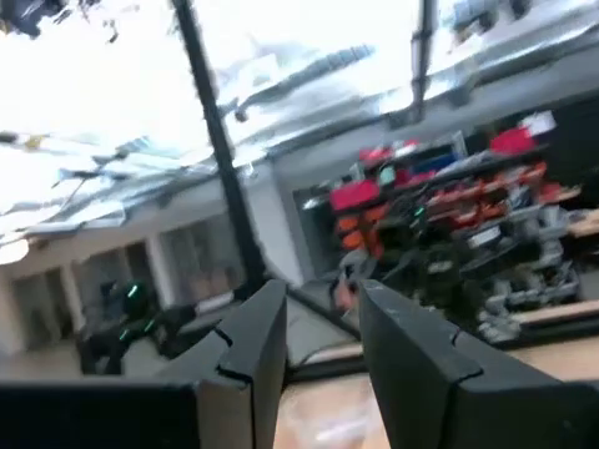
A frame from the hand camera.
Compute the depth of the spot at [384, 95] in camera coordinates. approx. 174.1 inches
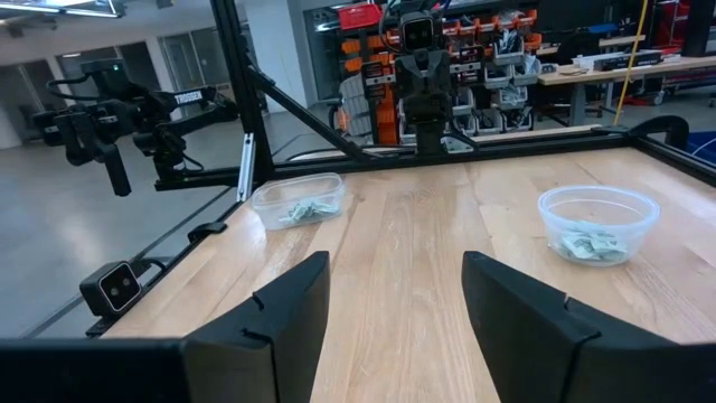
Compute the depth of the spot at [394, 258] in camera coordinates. approx. 16.9 inches
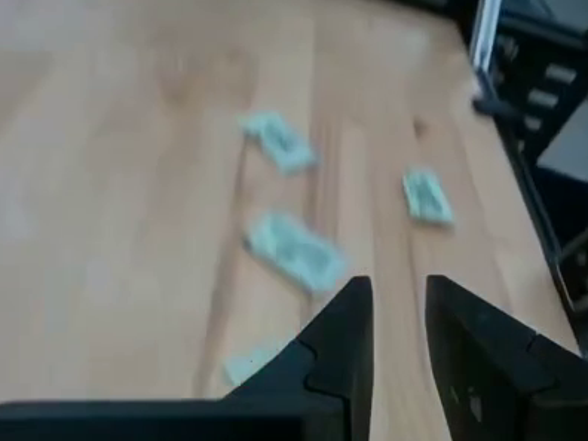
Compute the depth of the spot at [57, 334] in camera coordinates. approx. 9.3 inches
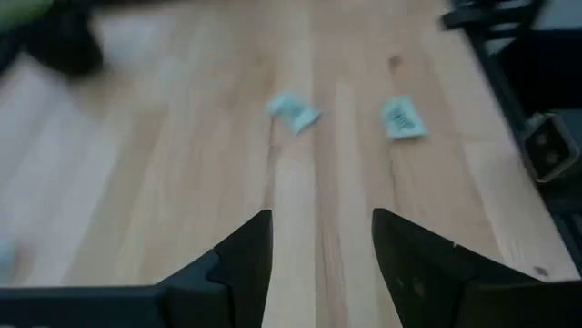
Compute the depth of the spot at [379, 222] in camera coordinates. approx. 3.8 inches
